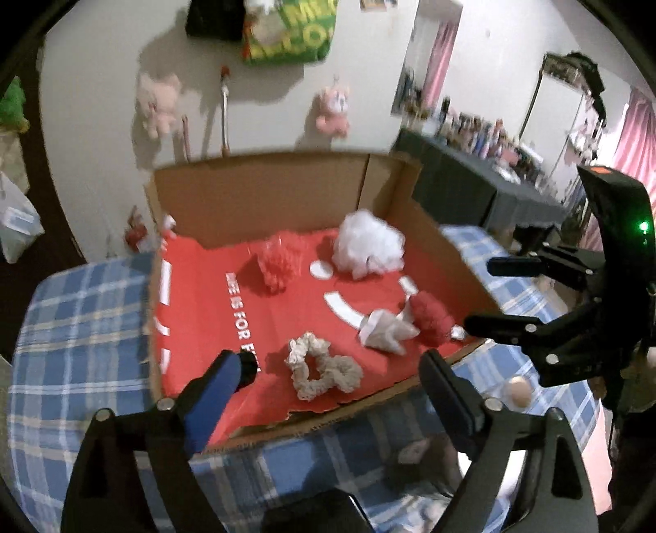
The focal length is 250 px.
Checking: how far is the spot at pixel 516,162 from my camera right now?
Maybe 46.6 inches.
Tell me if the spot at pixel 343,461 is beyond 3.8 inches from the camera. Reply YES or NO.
YES
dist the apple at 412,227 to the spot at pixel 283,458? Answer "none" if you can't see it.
none
